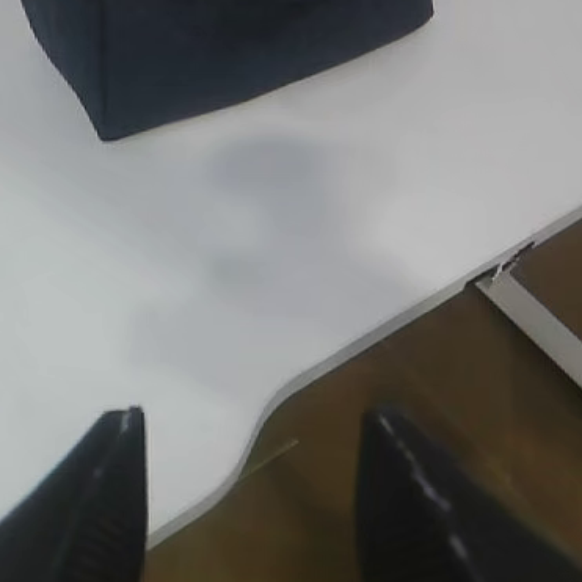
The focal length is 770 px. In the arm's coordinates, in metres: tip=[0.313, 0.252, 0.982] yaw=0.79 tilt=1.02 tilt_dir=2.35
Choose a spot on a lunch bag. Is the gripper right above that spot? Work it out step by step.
Lunch bag: pixel (209, 5)
Going straight down, the gripper lands: below the image
Error right in the image ≈ -0.017 m
Error up in the image ≈ 0.269 m
Image right, in the arm's axes = (cos(yaw), sin(yaw)) = (cos(0.79), sin(0.79)) = (0.704, 0.710)
Image up, in the arm's axes = (-sin(yaw), cos(yaw)) = (-0.710, 0.704)
Move = error right × image right + error up × image up = -0.017 × (0.704, 0.710) + 0.269 × (-0.710, 0.704) = (-0.203, 0.177) m
Target = tip + move = (0.313, 0.252) + (-0.203, 0.177) = (0.110, 0.429) m
Length of the move = √((-0.203)² + 0.177²) = 0.269 m
Lined up (within 0.02 m)? 0.269 ≥ 0.02, so no
